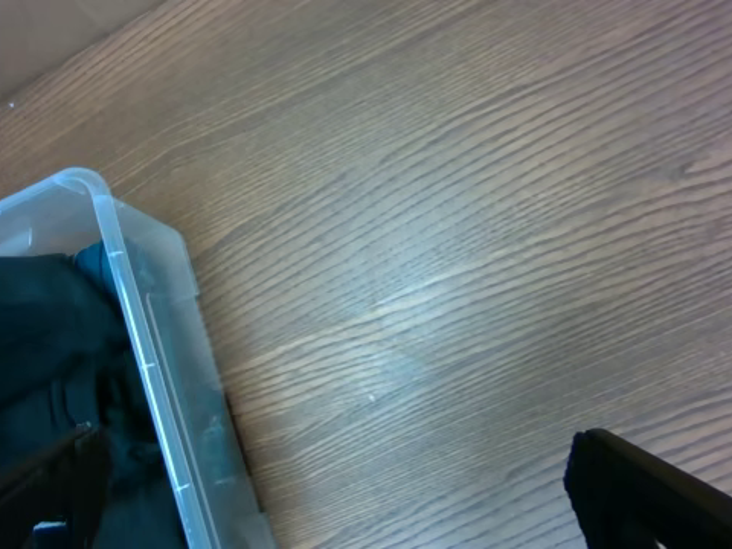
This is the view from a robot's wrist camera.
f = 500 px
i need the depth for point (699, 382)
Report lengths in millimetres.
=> 385 mm
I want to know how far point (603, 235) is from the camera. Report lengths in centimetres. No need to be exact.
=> 41 cm
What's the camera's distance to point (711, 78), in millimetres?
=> 402 mm
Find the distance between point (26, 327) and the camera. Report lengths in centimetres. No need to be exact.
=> 36 cm
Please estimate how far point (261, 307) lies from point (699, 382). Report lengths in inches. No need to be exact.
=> 14 in
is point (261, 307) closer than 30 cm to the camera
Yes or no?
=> no
